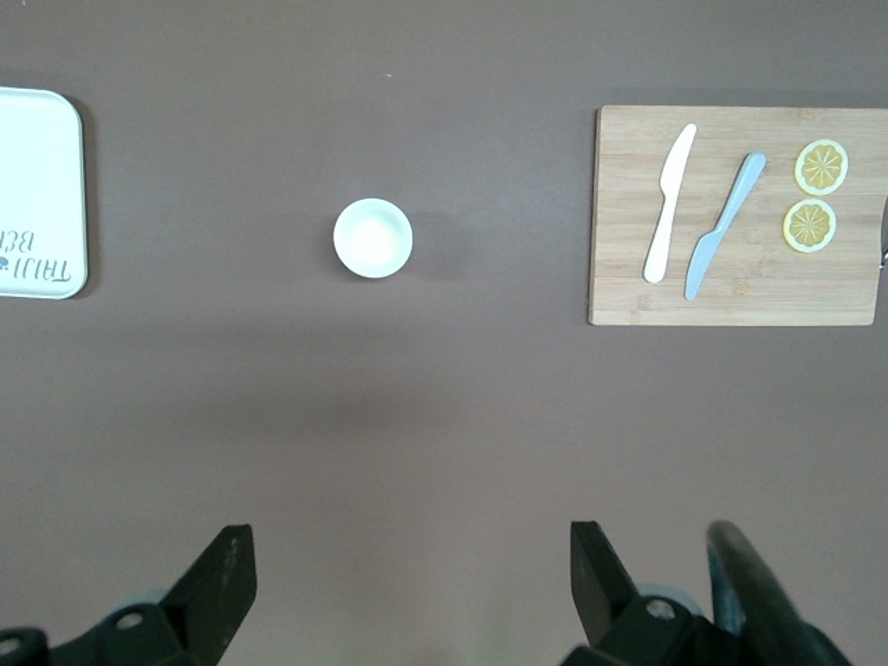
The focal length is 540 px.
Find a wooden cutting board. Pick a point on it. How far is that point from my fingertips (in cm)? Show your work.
Where the fingertips would meet: at (411, 530), depth ≈ 16.4 cm
Wooden cutting board: at (759, 283), depth ≈ 60.4 cm
Ahead = object depth - fingertip depth = 60.4 - 16.4 = 44.0 cm
Right of the fingertips ≈ 36.5 cm
Down from the fingertips ≈ -11.8 cm
Distance = sqrt(ahead^2 + right^2 + down^2) = sqrt(44.0^2 + 36.5^2 + (-11.8)^2) = 58.4 cm
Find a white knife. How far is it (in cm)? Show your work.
Location: (676, 160)
Edge pixels: (650, 282), (684, 127)
Apparent size = sqrt((684 - 650)^2 + (282 - 127)^2) = 159 px
True size ≈ 16.9 cm
Depth = focal length * true size / apparent size = 540 * 16.9 / 159 = 57.4 cm
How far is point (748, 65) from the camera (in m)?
0.578
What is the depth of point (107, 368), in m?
0.615
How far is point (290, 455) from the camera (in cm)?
63.3
